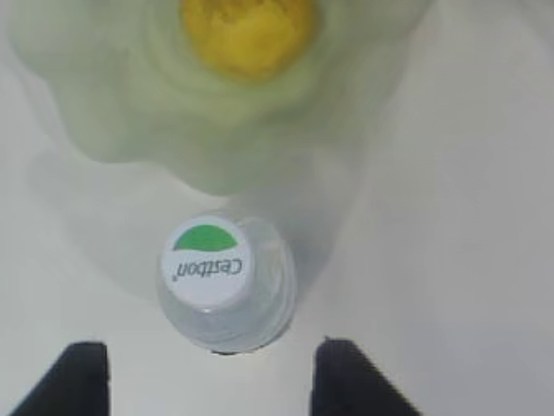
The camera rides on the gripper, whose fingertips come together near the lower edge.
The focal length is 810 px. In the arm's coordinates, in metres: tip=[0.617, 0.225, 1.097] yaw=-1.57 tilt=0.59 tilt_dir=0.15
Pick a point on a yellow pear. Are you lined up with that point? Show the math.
Yellow pear: at (249, 12)
Spot straight below the gripper: (260, 375)
Error right in the picture ≈ -0.002 m
Error up in the picture ≈ 0.177 m
Picture right, in the arm's axes = (cos(yaw), sin(yaw)) = (cos(-1.57), sin(-1.57)) = (0.001, -1.000)
Picture up, in the arm's axes = (-sin(yaw), cos(yaw)) = (1.000, 0.001)
Move = error right × picture right + error up × picture up = -0.002 × (0.001, -1.000) + 0.177 × (1.000, 0.001) = (0.177, 0.002) m
New position = tip + move = (0.617, 0.225) + (0.177, 0.002) = (0.794, 0.227) m
Length of the move = √(0.177² + 0.002²) = 0.177 m
Lined up (within 0.02 m)? 0.177 ≥ 0.02, so no
